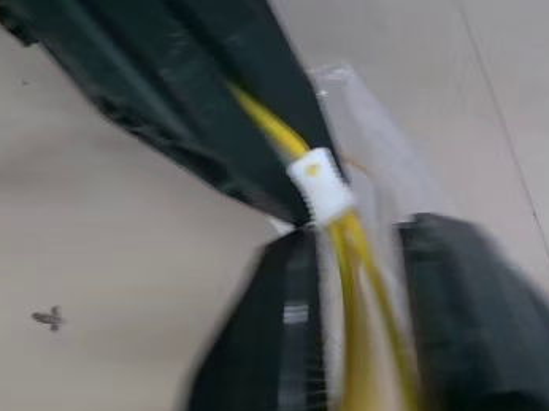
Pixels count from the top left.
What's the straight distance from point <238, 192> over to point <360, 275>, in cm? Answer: 2.7 centimetres
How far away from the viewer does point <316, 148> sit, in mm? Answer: 111 millimetres
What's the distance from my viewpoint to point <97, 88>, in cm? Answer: 10.7 centimetres
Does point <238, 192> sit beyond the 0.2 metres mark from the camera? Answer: No
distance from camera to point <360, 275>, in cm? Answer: 9.7 centimetres
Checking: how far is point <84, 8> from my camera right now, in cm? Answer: 10.8 centimetres
